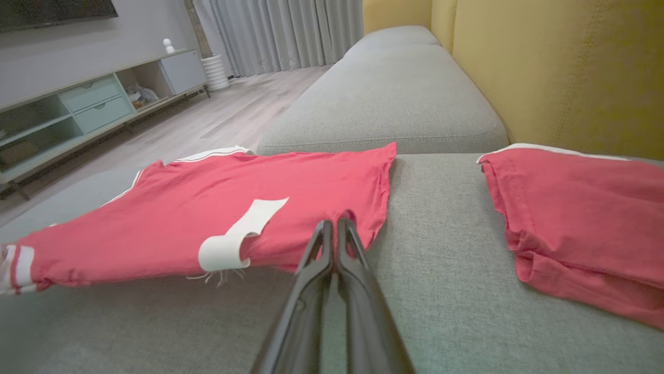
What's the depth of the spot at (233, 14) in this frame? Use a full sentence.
In this image, the depth of the spot at (233, 14) is roughly 3.210 m.
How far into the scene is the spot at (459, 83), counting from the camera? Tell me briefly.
The spot at (459, 83) sits 0.656 m from the camera.
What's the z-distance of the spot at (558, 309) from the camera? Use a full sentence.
The spot at (558, 309) has a depth from the camera of 0.158 m.
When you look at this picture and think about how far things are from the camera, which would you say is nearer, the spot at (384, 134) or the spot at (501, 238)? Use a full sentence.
When the spot at (384, 134) and the spot at (501, 238) are compared by distance to the camera, the closer is the spot at (501, 238).
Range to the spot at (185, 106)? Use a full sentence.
In this image, the depth of the spot at (185, 106) is roughly 2.649 m.
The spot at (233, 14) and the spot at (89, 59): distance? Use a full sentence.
Taking depth into account, the spot at (233, 14) and the spot at (89, 59) are 1.940 m apart.
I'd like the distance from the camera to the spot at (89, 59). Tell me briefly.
The spot at (89, 59) is at a depth of 1.928 m.
